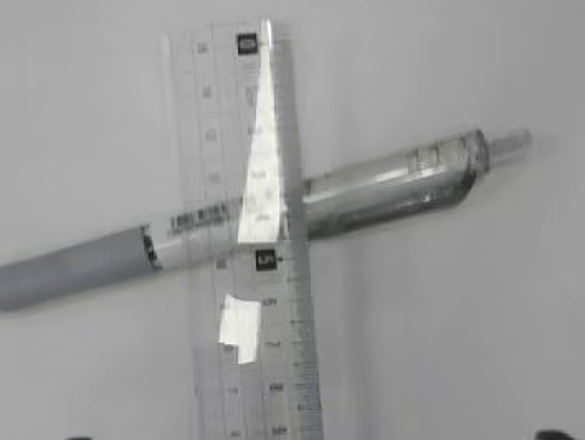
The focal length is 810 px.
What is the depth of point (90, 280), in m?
0.197
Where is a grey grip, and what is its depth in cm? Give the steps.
Location: (118, 257)
Opposite edges: (64, 248), (75, 291)
Apparent size = √((75 - 64)² + (291 - 248)²) = 44 px
True size ≈ 1.1 cm
Depth = focal length × true size / apparent size = 810 × 1.1 / 44 = 20.3 cm
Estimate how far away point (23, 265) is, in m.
0.197
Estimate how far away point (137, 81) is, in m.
0.203
